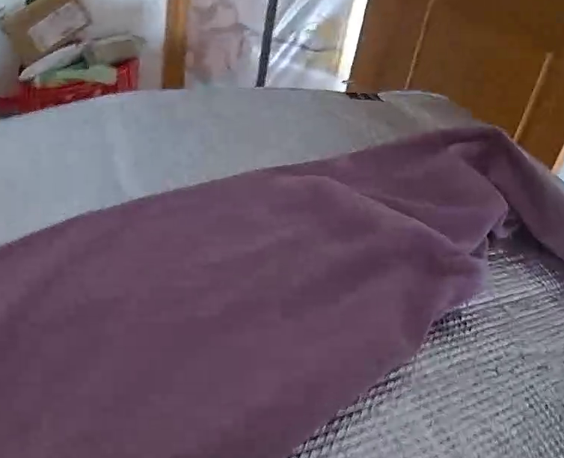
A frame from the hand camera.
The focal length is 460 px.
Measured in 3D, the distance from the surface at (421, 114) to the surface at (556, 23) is 79cm.
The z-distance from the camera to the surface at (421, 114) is 58cm.
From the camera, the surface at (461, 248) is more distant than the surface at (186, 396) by 11cm.
